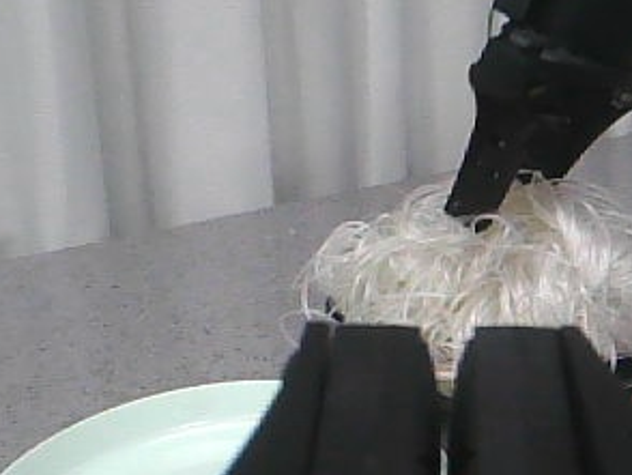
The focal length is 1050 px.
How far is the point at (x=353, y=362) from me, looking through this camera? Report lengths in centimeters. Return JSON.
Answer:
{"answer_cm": 10.8}
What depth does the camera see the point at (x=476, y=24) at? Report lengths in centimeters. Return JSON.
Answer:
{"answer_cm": 89.3}
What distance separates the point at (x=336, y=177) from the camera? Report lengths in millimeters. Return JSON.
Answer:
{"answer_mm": 881}
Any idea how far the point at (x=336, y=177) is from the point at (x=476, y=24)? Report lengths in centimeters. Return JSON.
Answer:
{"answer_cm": 18.1}
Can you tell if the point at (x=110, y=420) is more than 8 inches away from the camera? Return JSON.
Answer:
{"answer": true}
